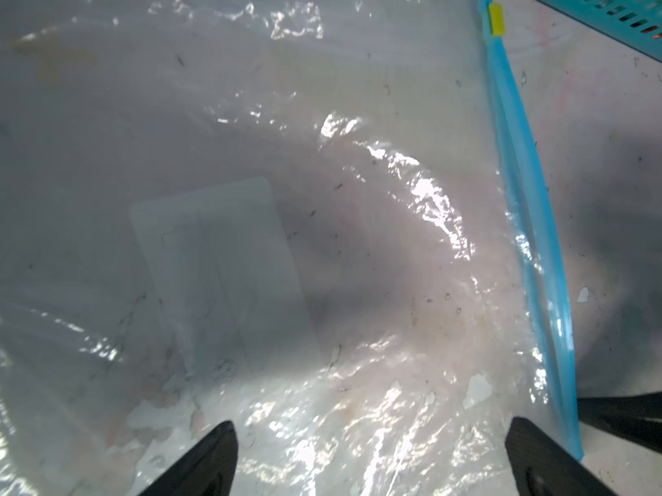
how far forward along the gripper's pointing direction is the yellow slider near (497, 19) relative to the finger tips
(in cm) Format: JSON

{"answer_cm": 13}

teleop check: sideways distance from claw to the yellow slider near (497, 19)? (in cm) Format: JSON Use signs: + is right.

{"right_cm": 7}

